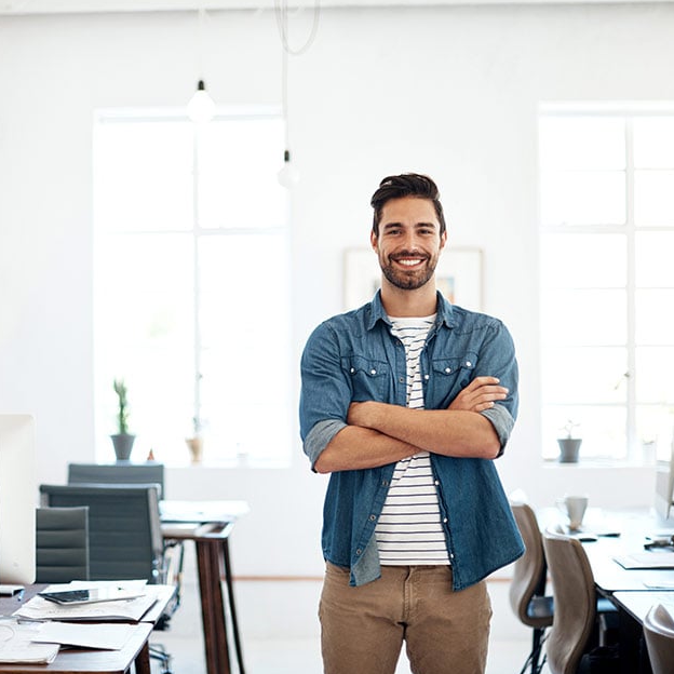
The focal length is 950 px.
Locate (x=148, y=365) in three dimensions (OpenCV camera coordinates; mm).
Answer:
(-1206, 183, 6101)

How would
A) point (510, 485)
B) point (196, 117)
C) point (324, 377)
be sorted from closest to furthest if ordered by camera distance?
1. point (324, 377)
2. point (196, 117)
3. point (510, 485)

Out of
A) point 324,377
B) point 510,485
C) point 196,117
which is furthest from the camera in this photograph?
point 510,485

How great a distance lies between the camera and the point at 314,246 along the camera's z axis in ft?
18.9

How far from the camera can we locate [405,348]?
2.27 meters

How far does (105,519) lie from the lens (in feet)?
12.5

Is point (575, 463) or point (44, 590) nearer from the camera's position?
point (44, 590)

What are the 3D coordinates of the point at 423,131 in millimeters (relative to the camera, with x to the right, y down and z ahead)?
(524, -1240, 5743)

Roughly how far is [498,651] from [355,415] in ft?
9.62

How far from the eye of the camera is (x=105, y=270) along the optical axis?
6135mm

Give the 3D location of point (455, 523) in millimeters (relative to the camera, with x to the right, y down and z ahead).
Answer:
(260, 410, 2096)

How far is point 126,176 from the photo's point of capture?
616 cm

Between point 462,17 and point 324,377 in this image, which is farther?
point 462,17

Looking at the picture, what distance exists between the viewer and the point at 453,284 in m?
5.71

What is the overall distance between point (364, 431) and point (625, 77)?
432 cm

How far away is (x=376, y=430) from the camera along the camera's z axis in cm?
217

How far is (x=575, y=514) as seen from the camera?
3.81 m

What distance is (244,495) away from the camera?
575 centimetres

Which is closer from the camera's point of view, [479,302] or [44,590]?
[44,590]

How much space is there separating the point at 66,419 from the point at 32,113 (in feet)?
6.21

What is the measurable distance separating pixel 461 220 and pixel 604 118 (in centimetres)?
117

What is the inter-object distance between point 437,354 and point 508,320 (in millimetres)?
3534

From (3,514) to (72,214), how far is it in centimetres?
384
